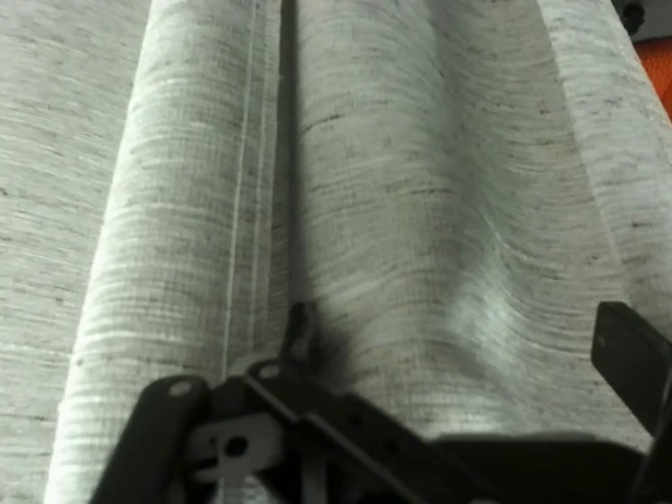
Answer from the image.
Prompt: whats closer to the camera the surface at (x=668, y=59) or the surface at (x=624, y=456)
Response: The closer one is the surface at (x=624, y=456).

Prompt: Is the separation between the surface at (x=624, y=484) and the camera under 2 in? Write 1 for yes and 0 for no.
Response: 0

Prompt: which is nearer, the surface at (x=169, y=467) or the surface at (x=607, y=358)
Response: The surface at (x=169, y=467), by the look of it.

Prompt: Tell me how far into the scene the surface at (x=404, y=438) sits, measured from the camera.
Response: About 3.4 in.

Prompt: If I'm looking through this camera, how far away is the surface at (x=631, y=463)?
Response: Depth: 3.4 in.

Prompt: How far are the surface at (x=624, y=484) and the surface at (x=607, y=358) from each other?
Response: Straight line: 2.9 in.

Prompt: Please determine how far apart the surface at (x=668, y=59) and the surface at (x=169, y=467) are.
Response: Just about 48.1 in.

